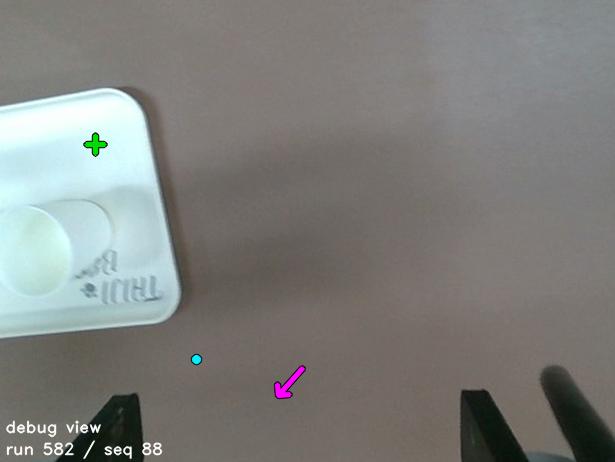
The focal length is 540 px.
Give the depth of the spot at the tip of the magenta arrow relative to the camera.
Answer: 0.527m
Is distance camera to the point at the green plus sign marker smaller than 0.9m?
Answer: yes
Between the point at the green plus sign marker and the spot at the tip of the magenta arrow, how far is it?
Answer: 0.290m
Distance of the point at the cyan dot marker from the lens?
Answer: 0.535m
